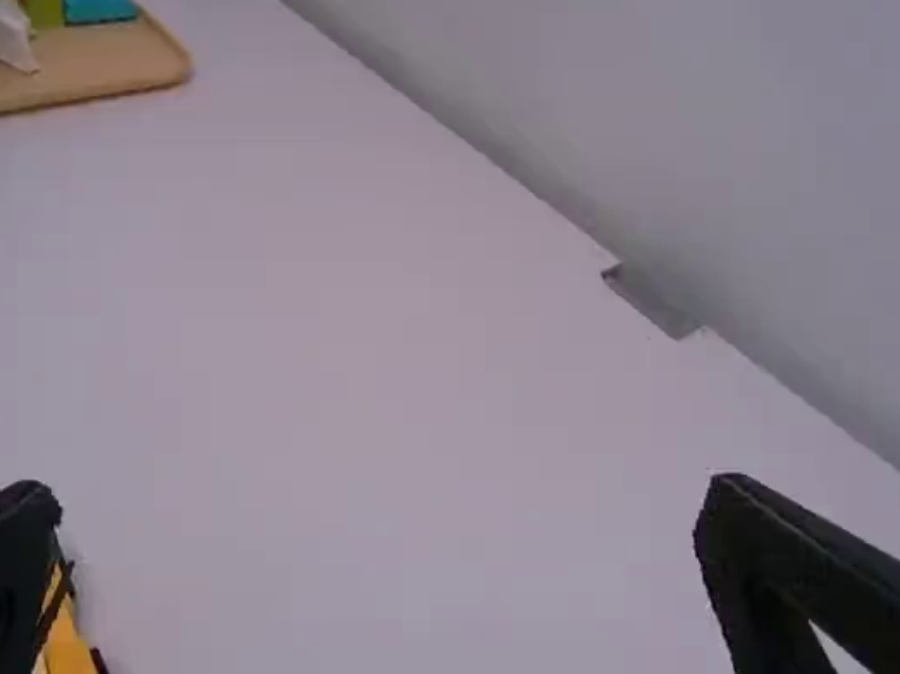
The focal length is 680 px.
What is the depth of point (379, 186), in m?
0.477
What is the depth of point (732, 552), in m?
0.087
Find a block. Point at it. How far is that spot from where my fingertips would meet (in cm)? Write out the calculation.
Where the fingertips would meet: pixel (382, 516), depth ≈ 9.5 cm
Block: pixel (90, 4), depth ≈ 58.3 cm
Forward = object depth - fingertip depth = 58.3 - 9.5 = 48.8 cm
Right of the fingertips ≈ -25.0 cm
Down from the fingertips ≈ -26.6 cm
Distance = sqrt(forward^2 + right^2 + down^2) = sqrt(48.8^2 + (-25.0)^2 + (-26.6)^2) = 60.9 cm
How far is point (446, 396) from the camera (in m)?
0.345
